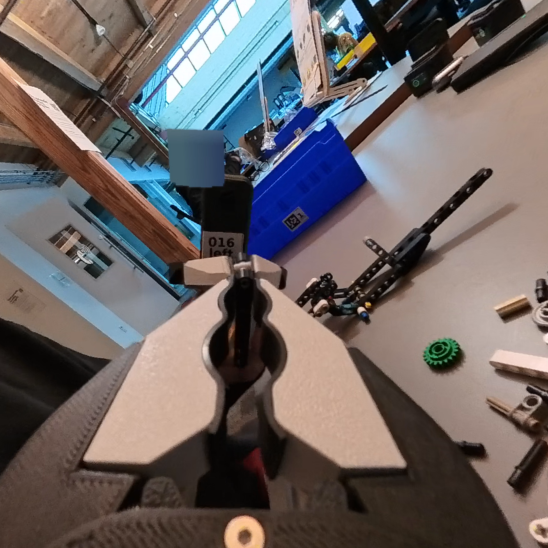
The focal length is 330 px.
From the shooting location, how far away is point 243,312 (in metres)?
0.146

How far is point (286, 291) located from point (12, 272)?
425.8 cm

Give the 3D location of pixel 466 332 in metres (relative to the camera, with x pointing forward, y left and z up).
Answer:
(0.218, -0.120, -0.040)

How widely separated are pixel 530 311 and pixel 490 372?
44mm

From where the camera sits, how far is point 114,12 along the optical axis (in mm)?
4814

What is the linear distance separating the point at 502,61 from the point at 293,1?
1.135 m

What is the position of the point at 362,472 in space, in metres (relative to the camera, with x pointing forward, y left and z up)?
(0.061, -0.017, -0.038)

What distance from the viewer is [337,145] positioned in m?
0.560

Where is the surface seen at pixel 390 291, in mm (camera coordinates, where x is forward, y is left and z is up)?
(308, -102, -19)

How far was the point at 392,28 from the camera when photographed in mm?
3823

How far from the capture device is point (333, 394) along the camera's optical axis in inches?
3.05

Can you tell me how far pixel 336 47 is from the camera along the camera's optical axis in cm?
451.5

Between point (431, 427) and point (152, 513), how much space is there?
59 mm

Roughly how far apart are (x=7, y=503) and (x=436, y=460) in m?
0.079

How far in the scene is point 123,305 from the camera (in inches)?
182.92

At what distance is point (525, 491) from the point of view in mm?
136

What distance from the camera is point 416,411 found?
0.246 ft

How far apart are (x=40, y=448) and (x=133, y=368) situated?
0.026 m
